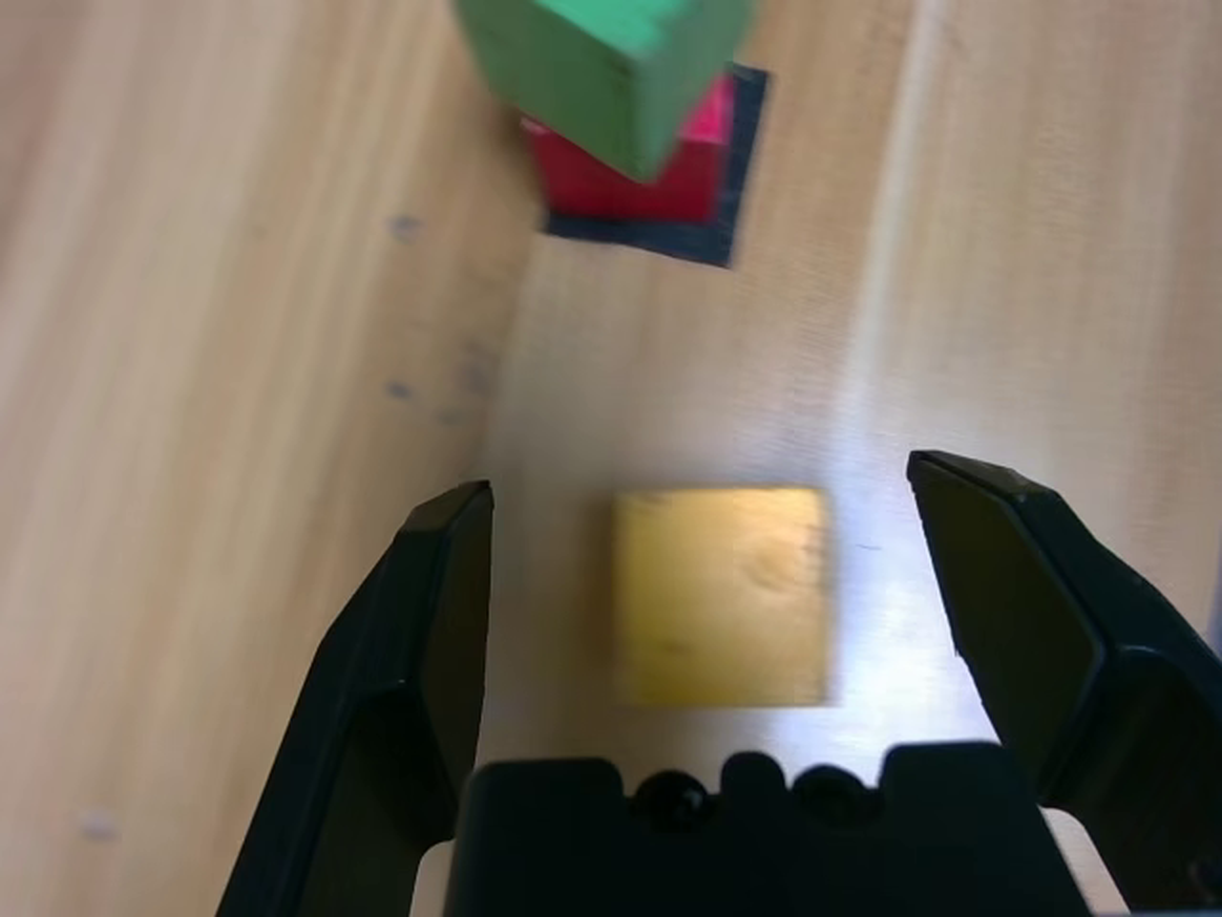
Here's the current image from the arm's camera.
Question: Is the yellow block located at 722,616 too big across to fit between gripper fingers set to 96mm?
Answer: no

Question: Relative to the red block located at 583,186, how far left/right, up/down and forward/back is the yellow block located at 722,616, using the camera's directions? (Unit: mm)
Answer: right 27, then down 93, then back 34

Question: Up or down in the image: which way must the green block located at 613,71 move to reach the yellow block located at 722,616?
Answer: down

